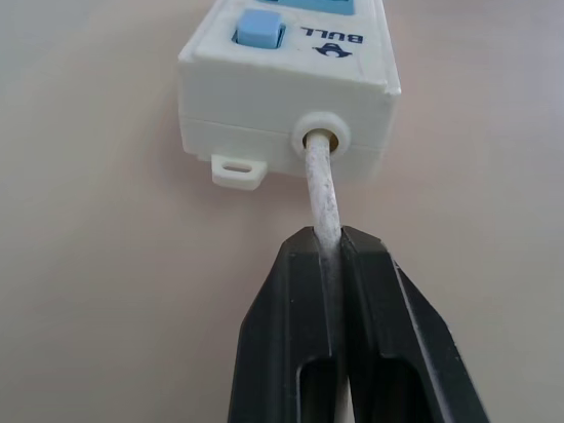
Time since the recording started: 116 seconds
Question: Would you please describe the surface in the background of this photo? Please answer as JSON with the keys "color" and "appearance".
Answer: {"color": "beige", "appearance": "plain and smooth"}

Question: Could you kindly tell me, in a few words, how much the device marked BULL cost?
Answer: Sorry, I can't tell its price.

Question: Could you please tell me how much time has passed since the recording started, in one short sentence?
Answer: 116 seconds have passed since the recording started.

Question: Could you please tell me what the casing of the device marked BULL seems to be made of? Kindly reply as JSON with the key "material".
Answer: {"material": "plastic"}

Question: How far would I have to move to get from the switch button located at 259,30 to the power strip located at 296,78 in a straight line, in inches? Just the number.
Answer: 0.7

